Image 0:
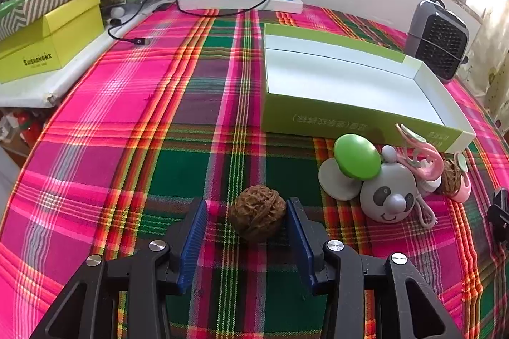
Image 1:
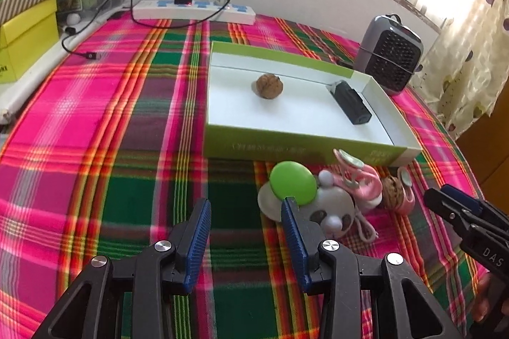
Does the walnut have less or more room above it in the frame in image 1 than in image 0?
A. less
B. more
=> A.
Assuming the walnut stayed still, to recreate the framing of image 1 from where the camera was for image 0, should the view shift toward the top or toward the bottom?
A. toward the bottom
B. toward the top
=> A.
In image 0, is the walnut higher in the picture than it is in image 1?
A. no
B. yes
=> A.
